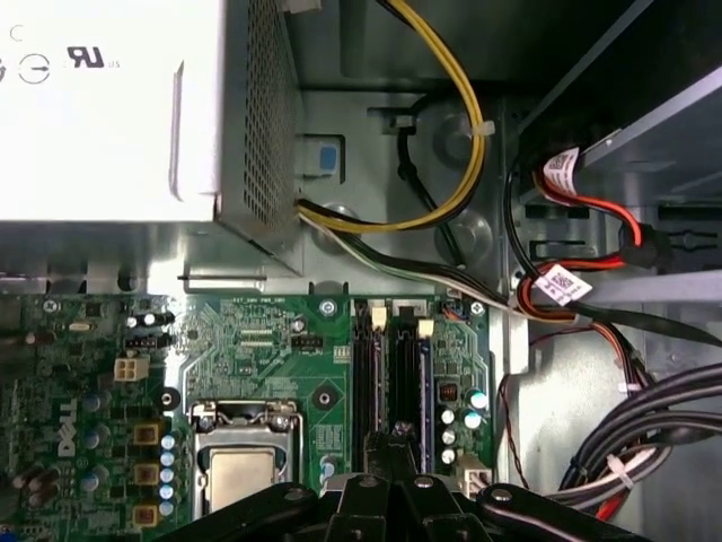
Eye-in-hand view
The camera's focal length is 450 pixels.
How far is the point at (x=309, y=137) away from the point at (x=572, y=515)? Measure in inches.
Roughly 7.9 inches.
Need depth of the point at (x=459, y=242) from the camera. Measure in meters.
About 0.234 meters from the camera.
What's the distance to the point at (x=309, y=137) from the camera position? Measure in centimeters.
It's roughly 23.6 centimeters from the lens.
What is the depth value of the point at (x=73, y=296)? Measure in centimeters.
About 21.5 centimeters.
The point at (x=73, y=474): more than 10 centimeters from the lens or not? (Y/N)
Y
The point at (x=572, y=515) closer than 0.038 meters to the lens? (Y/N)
N
